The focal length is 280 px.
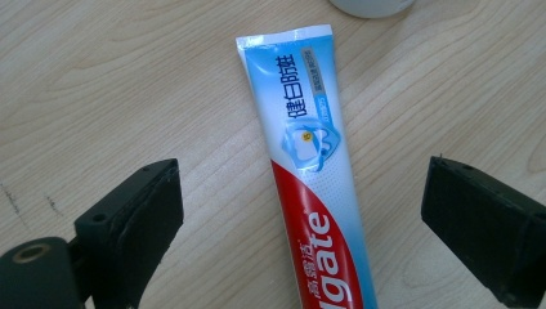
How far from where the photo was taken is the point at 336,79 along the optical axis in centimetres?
16.3

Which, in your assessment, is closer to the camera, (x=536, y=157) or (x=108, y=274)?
(x=108, y=274)

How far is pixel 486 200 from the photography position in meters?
0.071

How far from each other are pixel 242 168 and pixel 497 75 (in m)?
0.165

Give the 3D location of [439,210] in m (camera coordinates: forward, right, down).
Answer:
(0.090, 0.054, 0.018)

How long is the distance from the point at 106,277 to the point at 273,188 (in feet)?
0.378

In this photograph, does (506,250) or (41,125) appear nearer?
(506,250)

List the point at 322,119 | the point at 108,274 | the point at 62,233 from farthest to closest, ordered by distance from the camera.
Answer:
the point at 62,233 > the point at 322,119 > the point at 108,274

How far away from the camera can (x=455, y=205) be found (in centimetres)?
8.3

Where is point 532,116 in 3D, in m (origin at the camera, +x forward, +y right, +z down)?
(0.165, 0.154, -0.023)

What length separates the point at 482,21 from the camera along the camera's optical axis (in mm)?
172

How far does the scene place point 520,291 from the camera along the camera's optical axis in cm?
6.6

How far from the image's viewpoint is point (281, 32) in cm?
17.0

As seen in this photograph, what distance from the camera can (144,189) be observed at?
7.4 centimetres

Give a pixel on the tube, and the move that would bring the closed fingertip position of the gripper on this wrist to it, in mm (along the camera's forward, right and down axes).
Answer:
[314,174], offset (29, 12, 3)

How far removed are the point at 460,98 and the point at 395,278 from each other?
0.115 metres

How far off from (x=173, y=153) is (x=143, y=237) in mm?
110

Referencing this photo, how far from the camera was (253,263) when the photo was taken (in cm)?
16.7
